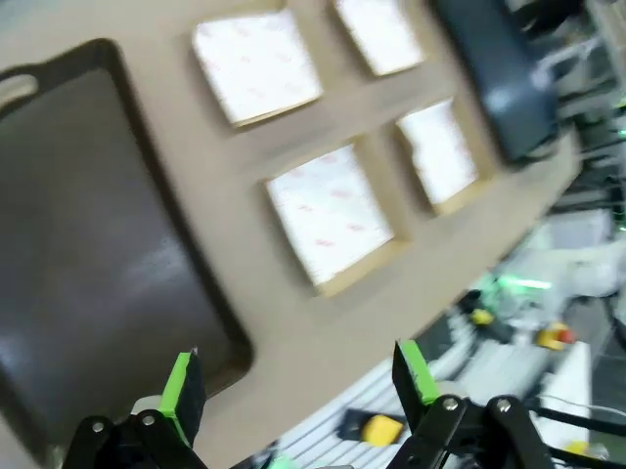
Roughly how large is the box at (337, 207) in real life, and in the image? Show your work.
Real span ≈ 15.1 cm
Edge pixels: (312, 157), (370, 272)
Span in pixels = √((370 − 312)² + (272 − 157)²) = 129 px
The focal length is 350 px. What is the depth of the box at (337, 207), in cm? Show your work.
Depth = focal length × real span ÷ span in pixels = 350 × 15.1 ÷ 129 = 41.0 cm
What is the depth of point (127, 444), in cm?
8.1
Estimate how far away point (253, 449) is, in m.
0.364
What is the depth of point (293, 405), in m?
0.388
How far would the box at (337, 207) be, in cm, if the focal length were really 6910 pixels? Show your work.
Depth = focal length × real span ÷ span in pixels = 6910 × 15.1 ÷ 129 = 808.8 cm
